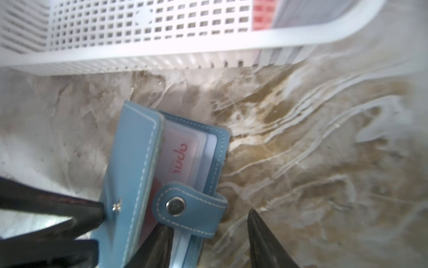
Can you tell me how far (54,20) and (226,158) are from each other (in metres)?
0.217

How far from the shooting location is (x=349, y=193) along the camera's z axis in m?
0.086

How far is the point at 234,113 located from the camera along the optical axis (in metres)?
0.105

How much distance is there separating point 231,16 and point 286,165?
0.102 m

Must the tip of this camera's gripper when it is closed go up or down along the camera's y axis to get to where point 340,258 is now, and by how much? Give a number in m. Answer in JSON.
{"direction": "down", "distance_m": 0.017}

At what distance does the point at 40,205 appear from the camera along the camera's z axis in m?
0.079

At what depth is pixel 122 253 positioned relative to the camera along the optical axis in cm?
6.6

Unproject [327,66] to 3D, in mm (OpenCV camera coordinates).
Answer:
(72, -38, 92)

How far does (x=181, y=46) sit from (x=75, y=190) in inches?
6.07

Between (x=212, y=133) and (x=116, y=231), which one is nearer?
(x=116, y=231)

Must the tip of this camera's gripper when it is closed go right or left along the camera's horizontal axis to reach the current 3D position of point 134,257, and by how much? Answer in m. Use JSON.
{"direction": "left", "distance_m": 0.030}

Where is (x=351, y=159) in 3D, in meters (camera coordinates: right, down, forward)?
(0.081, 0.014, 0.087)

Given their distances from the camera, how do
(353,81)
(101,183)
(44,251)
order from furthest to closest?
(101,183), (353,81), (44,251)

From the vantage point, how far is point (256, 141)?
100 millimetres

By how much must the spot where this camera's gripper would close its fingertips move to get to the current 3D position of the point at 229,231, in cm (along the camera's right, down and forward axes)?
(1.4, 1.2, 0.7)

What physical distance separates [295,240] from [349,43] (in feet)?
0.381

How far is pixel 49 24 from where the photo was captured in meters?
0.156

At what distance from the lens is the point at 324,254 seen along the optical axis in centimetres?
8.7

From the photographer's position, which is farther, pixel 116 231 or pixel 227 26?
pixel 227 26

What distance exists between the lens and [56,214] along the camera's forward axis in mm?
83

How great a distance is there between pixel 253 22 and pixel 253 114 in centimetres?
6.0

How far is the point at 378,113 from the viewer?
0.278 feet

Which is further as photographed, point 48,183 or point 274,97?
point 48,183

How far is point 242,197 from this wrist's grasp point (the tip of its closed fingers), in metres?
0.025

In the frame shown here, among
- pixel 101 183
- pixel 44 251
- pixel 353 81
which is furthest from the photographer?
pixel 101 183

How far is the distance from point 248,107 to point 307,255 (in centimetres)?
9.1

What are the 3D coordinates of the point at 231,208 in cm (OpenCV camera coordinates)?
(1.4, 4.8, 10.2)
